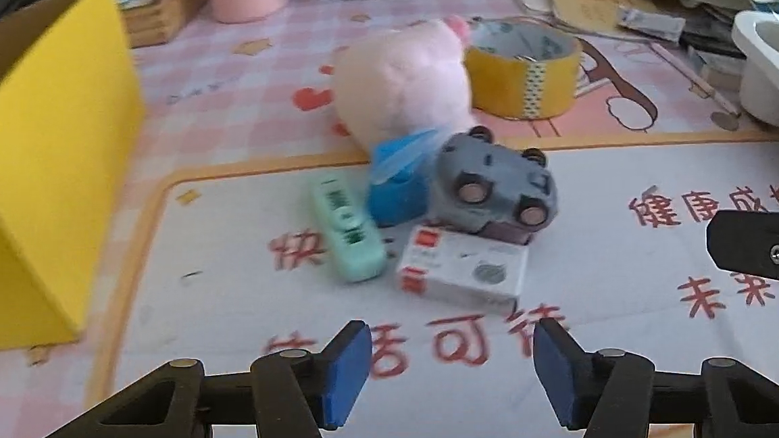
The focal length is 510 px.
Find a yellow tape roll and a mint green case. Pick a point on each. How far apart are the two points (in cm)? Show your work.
Yellow tape roll: at (523, 74), depth ~ 31.6 cm
Mint green case: at (348, 228), depth ~ 23.5 cm
Difference across the image ~ 13.5 cm
Depth difference = 31.6 - 23.5 = 8.1 cm
Straight-line distance = sqrt(difference across the image**2 + depth difference**2) = sqrt(13.5**2 + 8.1**2) = 15.7 cm
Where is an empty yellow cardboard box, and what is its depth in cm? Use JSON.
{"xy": [26, 175], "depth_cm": 16.3}
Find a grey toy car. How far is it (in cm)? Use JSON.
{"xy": [496, 184], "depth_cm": 22.3}
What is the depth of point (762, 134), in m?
0.35
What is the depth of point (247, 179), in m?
0.28
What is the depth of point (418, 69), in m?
0.25
